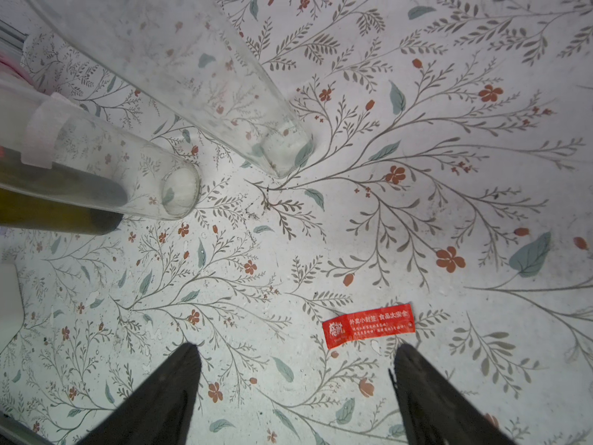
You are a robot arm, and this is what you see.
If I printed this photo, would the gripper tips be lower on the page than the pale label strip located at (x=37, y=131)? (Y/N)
Y.
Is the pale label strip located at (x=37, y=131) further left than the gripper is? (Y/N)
Y
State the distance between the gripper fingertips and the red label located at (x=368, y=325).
The red label located at (x=368, y=325) is 13.6 centimeters away.
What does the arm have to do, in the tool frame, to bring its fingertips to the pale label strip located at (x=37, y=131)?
The fingertips will meet the pale label strip located at (x=37, y=131) after a gripper-frame move of 18.3 centimeters to the left, 6.0 centimeters up and 11.7 centimeters forward.
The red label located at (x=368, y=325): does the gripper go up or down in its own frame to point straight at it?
For pointing at the red label located at (x=368, y=325), the required vertical shift in the gripper's own frame is down.
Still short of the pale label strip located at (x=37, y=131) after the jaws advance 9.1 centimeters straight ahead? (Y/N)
Y
